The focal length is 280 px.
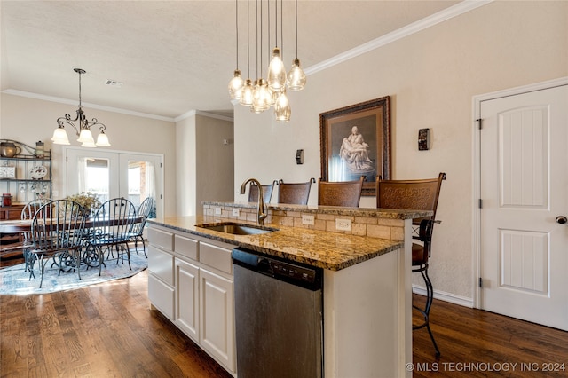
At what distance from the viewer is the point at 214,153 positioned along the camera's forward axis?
6.61 meters

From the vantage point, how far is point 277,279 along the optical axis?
4.20ft

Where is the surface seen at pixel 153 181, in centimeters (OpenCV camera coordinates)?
(-301, -17, 651)

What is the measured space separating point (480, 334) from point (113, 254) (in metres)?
5.25

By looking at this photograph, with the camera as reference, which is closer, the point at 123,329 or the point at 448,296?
the point at 123,329

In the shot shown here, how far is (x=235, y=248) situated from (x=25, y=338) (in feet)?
6.69

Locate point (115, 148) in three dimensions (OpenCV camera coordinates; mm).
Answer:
(-3517, -844, 5879)

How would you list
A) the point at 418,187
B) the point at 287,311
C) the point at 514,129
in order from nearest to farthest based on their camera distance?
1. the point at 287,311
2. the point at 418,187
3. the point at 514,129

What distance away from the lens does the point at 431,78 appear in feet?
9.65

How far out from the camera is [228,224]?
2414mm

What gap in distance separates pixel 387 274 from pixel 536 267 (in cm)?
186

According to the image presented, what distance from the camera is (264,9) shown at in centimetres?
276

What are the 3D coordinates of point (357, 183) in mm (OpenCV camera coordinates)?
(656, -52, 2518)

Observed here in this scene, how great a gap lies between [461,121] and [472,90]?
29 cm

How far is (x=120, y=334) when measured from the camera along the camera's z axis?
225cm

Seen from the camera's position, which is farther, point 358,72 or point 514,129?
point 358,72

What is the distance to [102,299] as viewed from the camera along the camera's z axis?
2.97 meters

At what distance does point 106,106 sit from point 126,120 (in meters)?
0.43

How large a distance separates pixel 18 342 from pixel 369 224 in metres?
2.75

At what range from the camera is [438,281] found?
2.91 metres

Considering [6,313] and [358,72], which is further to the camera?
[358,72]

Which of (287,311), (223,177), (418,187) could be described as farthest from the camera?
(223,177)

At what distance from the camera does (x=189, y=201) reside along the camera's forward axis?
21.0ft
